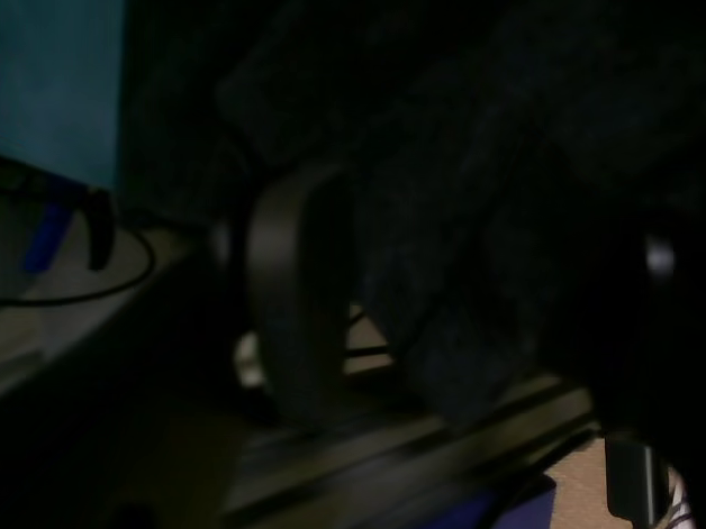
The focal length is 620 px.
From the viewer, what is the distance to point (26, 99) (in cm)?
42.1

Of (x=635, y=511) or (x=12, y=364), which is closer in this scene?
(x=635, y=511)

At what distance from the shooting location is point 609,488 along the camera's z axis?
2.743 ft

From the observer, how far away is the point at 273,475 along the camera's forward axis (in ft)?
0.790

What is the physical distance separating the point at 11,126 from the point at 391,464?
34.5 centimetres

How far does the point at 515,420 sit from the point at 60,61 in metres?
0.323

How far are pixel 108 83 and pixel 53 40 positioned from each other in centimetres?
8.3

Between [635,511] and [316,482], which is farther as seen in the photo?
[635,511]

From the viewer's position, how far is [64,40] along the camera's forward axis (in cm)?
35.9

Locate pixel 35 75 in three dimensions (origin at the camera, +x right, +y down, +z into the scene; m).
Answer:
(-0.186, -0.114, 0.401)

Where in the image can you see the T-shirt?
[459, 210]

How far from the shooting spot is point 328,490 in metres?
0.257

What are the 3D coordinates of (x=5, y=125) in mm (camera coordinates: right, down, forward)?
(-232, -96, 462)

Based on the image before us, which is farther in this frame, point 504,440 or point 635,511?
point 635,511

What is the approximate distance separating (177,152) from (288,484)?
0.423 feet

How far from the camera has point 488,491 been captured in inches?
13.09

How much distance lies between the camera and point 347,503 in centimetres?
26.5

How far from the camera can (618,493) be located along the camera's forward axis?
0.824 m
